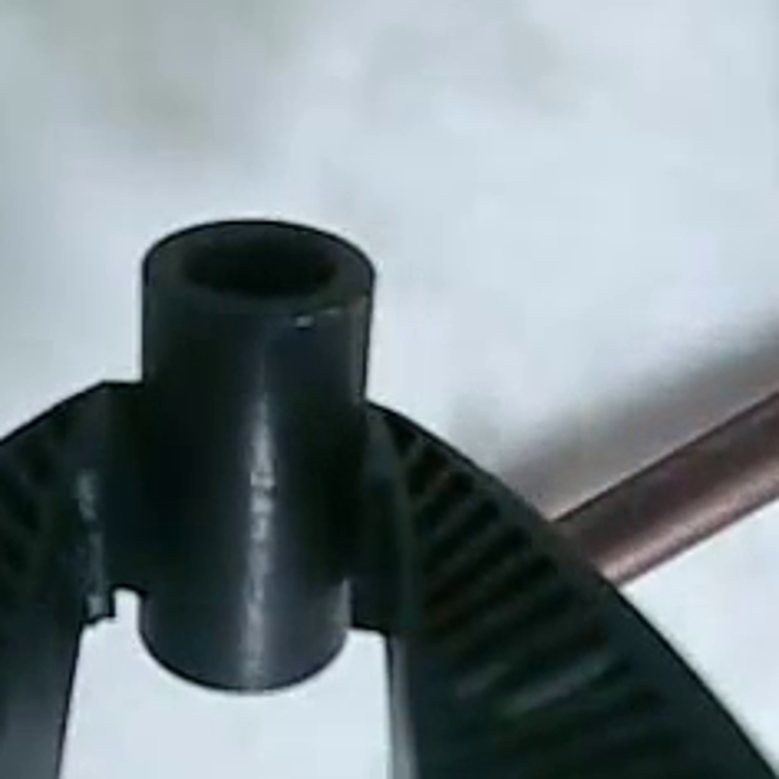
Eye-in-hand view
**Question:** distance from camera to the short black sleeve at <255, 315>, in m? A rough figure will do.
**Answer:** 0.12m

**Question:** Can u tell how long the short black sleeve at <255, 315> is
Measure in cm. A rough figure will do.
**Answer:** 4cm

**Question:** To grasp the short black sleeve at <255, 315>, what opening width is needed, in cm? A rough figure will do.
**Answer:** 2cm

